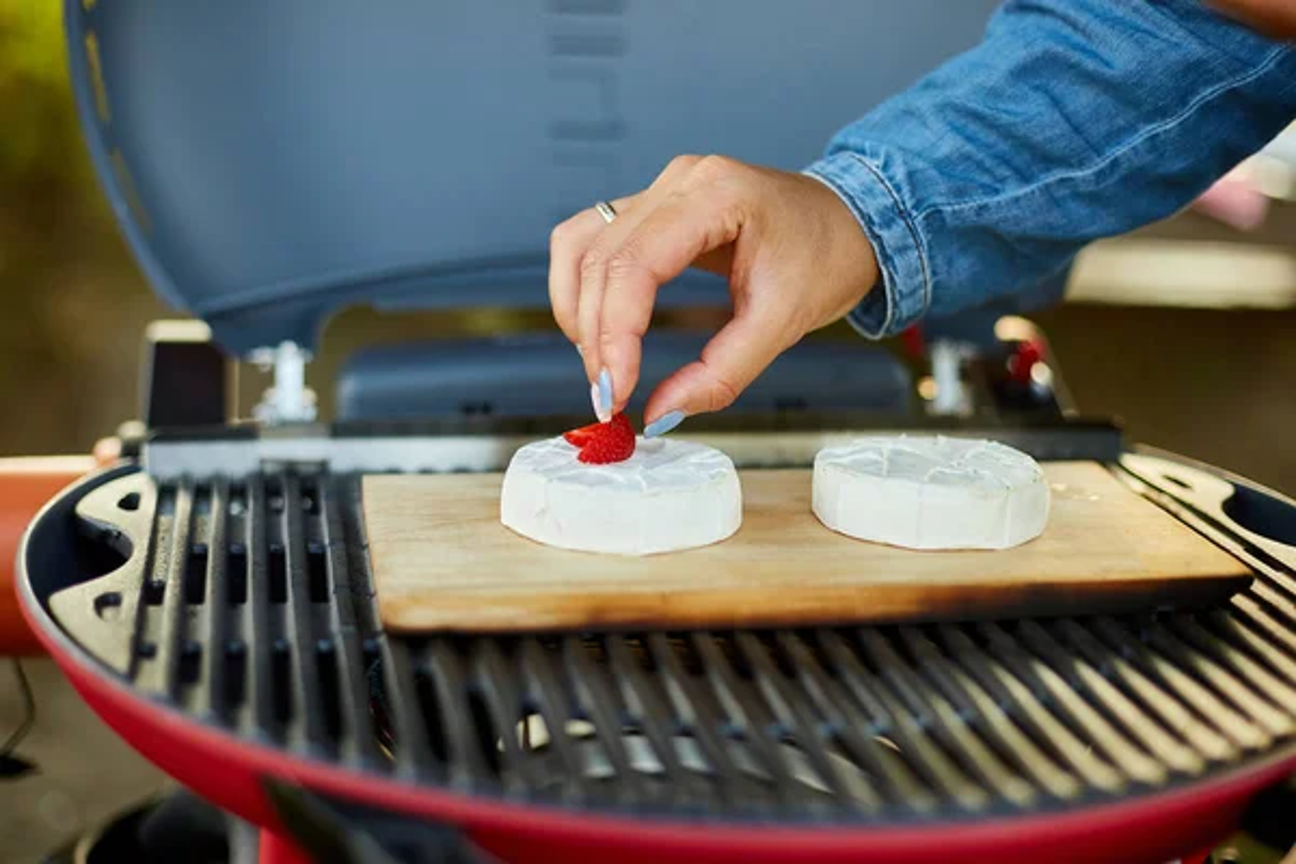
<question>Which of the two, the wooden cutting board or the white round cheese at (623, 497), is bigger when measured along its longest axis?</question>
<answer>the wooden cutting board</answer>
